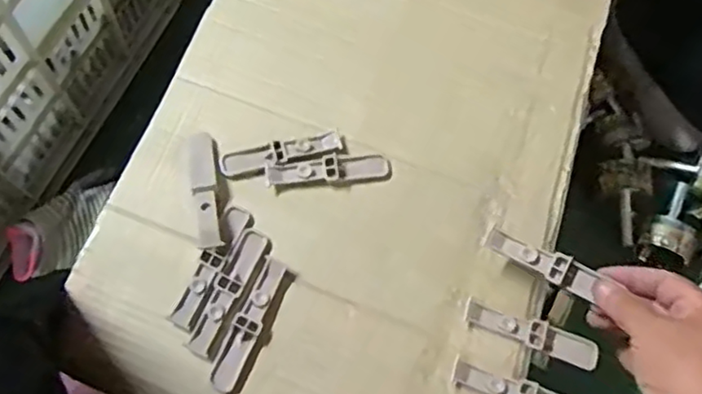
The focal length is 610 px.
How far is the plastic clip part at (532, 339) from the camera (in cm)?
44.9
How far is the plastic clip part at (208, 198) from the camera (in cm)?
47.7
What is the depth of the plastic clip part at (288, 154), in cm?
49.9
